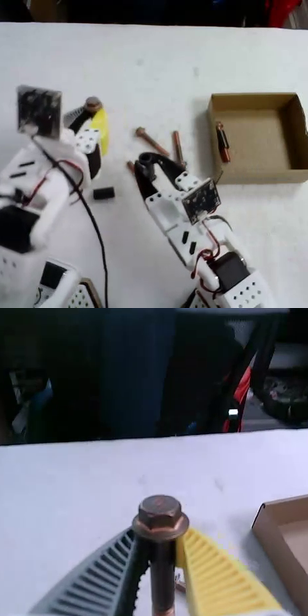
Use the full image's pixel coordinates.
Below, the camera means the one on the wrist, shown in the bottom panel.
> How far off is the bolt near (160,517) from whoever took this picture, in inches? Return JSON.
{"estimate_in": 4.3}
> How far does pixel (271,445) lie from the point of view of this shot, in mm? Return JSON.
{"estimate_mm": 535}
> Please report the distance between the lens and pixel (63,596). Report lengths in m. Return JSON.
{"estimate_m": 0.083}
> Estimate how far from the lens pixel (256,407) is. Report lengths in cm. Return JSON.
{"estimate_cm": 217.6}
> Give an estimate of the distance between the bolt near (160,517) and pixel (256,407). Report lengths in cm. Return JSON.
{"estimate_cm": 223.9}
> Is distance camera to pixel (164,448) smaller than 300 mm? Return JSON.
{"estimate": false}
